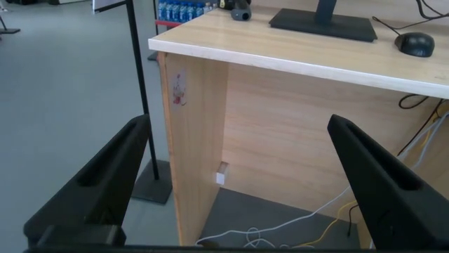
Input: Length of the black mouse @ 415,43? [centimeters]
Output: Around 6.7 cm, longest side.
